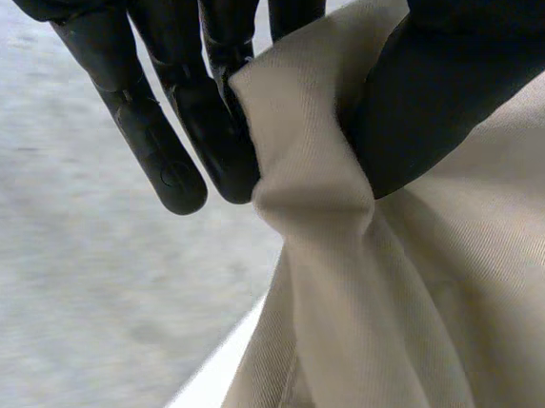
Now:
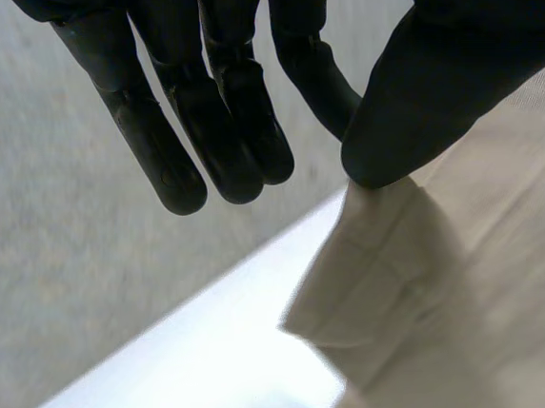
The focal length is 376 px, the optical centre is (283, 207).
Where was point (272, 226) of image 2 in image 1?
[198, 348]
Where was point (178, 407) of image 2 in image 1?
out of view
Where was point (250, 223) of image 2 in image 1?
[168, 353]
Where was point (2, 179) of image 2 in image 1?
out of view
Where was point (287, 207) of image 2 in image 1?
[213, 319]
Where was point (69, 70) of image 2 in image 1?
out of view
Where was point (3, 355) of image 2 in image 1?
out of view
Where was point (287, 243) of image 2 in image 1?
[217, 369]
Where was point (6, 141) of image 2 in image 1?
out of view
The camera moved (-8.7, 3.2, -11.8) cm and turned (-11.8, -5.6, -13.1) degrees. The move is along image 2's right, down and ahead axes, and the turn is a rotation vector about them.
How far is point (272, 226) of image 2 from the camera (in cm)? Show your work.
Match in image 1: (198, 348)
Lens distortion: small
With the camera's turn undone = (198, 348) rotated by (11.8, 5.6, 13.1) degrees = (220, 247)
Shift in x = 220 - 272 = -52 px
Pixels from centre = 220 - 283 = -63 px
Depth = (focal length * move right - pixels from centre * move ahead) / shift = (376 * (-8.7) - (-63) * (-11.8)) / (-52) = (-3271.2 - 743.4) / (-52) = -4014.6 / (-52) = 77.2 cm
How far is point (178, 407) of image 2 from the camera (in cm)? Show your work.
Match in image 1: out of view, so can't triangulate
Estimated depth: about 41.1 cm
